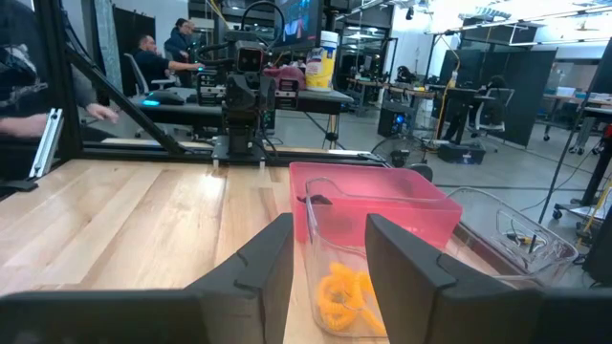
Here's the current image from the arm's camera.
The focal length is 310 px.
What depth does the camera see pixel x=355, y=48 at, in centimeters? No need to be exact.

It's about 542 centimeters away.

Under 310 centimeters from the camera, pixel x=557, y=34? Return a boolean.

False

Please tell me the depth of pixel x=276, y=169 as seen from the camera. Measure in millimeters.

About 730 millimeters from the camera.

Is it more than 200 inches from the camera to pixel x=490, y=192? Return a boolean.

False

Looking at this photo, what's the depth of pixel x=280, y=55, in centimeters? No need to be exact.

Around 126 centimeters.

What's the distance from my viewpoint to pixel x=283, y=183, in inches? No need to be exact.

I'd say 26 inches.

